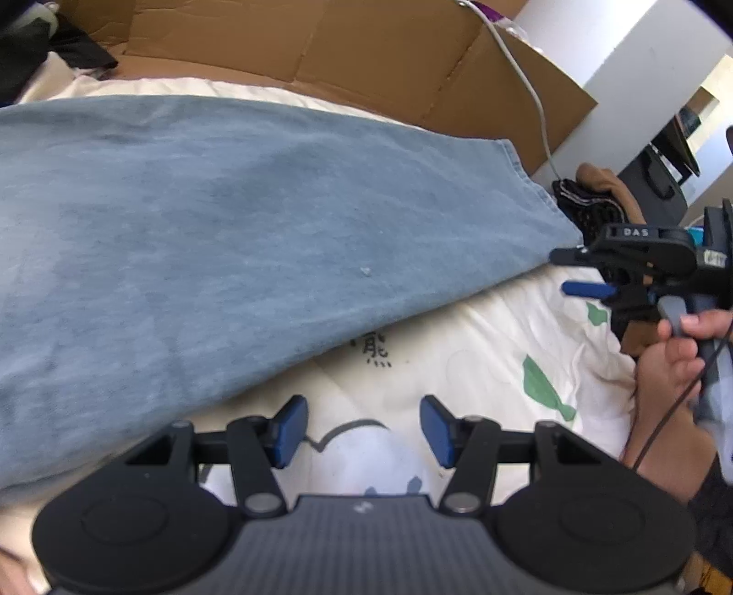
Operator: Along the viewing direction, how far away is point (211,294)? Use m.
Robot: 0.165 m.
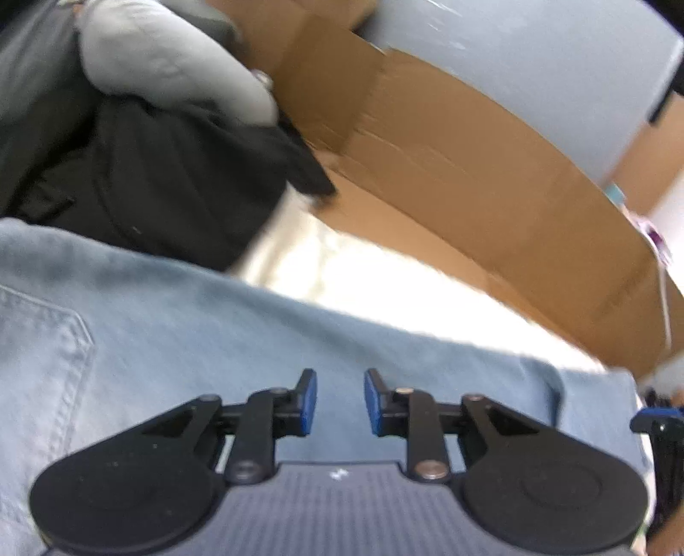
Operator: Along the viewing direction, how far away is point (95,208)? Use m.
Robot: 0.170 m.
